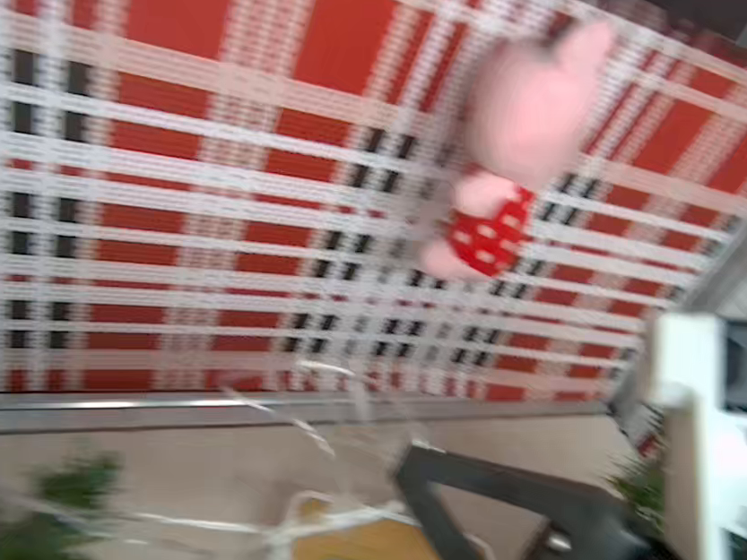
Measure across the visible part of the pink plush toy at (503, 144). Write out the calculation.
Physical span ≈ 8.2 cm
Opposite edges: (464, 131), (571, 166)
Span in the image = √((571 - 464)² + (166 - 131)²) = 113 px
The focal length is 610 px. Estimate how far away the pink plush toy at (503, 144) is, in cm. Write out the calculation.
Depth = focal length · physical span / span in the image = 610 · 8.2 / 113 = 44.3 cm
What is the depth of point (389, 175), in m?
0.54
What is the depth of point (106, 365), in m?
0.58
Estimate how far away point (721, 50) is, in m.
0.54
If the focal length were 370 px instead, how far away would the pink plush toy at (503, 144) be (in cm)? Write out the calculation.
Depth = focal length · physical span / span in the image = 370 · 8.2 / 113 = 26.8 cm
